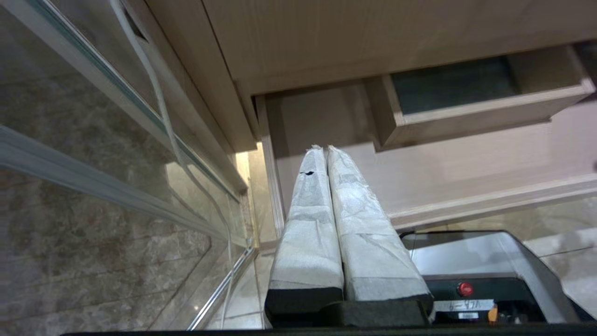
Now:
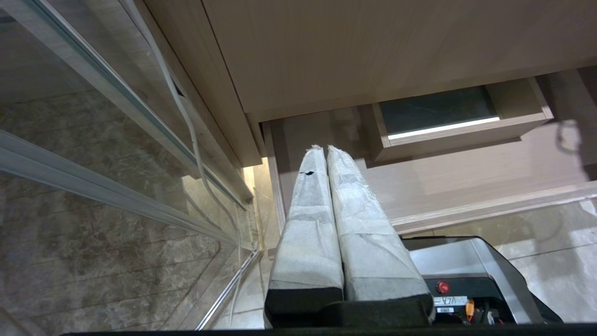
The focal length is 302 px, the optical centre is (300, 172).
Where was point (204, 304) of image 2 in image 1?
[193, 307]
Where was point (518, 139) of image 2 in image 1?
[548, 120]
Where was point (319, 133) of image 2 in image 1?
[321, 111]
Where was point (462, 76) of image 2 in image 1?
[491, 36]
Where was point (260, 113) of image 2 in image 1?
[253, 84]
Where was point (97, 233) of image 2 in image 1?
[75, 229]
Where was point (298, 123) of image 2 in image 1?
[296, 103]
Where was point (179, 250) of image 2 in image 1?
[165, 247]
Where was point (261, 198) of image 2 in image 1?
[257, 190]
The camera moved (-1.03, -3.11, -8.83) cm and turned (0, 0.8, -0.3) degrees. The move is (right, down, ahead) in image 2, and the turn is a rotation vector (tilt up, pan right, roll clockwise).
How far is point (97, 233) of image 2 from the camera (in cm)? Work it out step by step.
Match in image 1: (75, 229)
Lens distortion: small
Without the rotation = (75, 229) rotated by (0, -0.8, 0.3) degrees = (68, 228)
Parallax in x = 68 - 97 = -29 px
Pixels from centre = 68 - 300 = -232 px
Depth = (focal length × move right - pixels from centre × move ahead) / parallax = (302 × (-1.03) - (-232) × (-8.83)) / (-29) = (-311.06 - 2048.56) / (-29) = -2359.62 / (-29) = 81.4 cm
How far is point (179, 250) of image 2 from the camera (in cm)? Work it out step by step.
Match in image 1: (165, 247)
Lens distortion: small
Without the rotation = (165, 247) rotated by (0, -0.8, 0.3) degrees = (160, 247)
Parallax in x = 160 - 179 = -19 px
Pixels from centre = 160 - 300 = -140 px
Depth = (focal length × move right - pixels from centre × move ahead) / parallax = (302 × (-1.03) - (-140) × (-8.83)) / (-19) = (-311.06 - 1236.2) / (-19) = -1547.26 / (-19) = 81.4 cm
